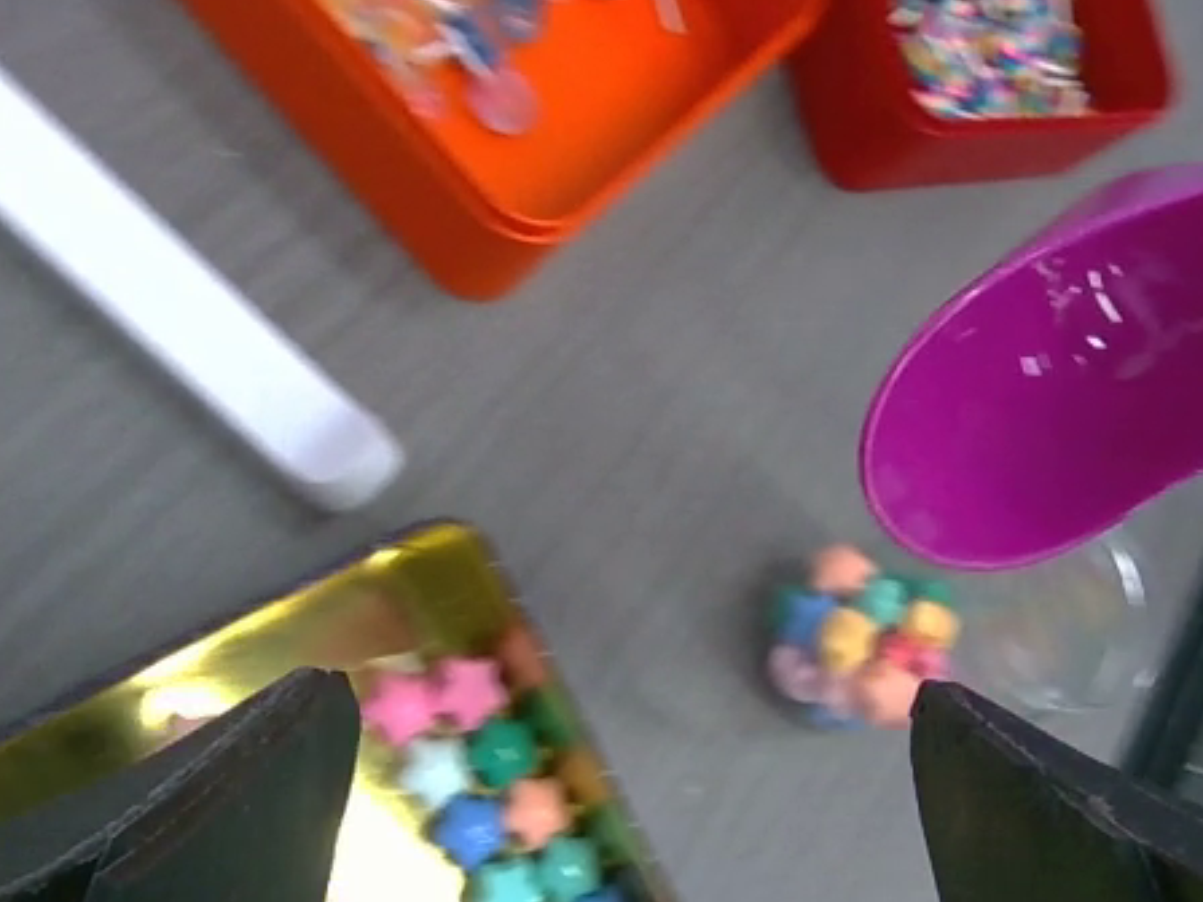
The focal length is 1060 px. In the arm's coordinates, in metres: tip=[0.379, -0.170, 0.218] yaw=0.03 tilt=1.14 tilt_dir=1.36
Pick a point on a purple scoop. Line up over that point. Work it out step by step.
Purple scoop: pixel (1182, 304)
Spot straight below the gripper: (325, 740)
Offset right in the image: about 0.111 m
Offset up in the image: about 0.078 m
Image right, in the arm's axes = (cos(yaw), sin(yaw)) = (cos(0.03), sin(0.03)) = (1.000, 0.030)
Image up, in the arm's axes = (-sin(yaw), cos(yaw)) = (-0.030, 1.000)
Move = offset right * image right + offset up * image up = 0.111 * (1.000, 0.030) + 0.078 * (-0.030, 1.000) = (0.109, 0.081) m
Goal = tip + move = (0.379, -0.170) + (0.109, 0.081) = (0.488, -0.089) m
Length of the move = sqrt(0.109^2 + 0.081^2) = 0.136 m
Lined up already (within 0.02 m)? 0.136 >= 0.02, so no
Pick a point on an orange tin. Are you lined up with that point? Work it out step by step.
Orange tin: pixel (479, 202)
Spot straight below the gripper: (325, 740)
Offset right in the image: about 0.024 m
Offset up in the image: about 0.158 m
Image right, in the arm's axes = (cos(yaw), sin(yaw)) = (cos(0.03), sin(0.03)) = (1.000, 0.030)
Image up, in the arm's axes = (-sin(yaw), cos(yaw)) = (-0.030, 1.000)
Move = offset right * image right + offset up * image up = 0.024 * (1.000, 0.030) + 0.158 * (-0.030, 1.000) = (0.019, 0.159) m
Goal = tip + move = (0.379, -0.170) + (0.019, 0.159) = (0.398, -0.011) m
Length of the move = sqrt(0.019^2 + 0.159^2) = 0.160 m
Lined up (within 0.02 m)? 0.160 >= 0.02, so no
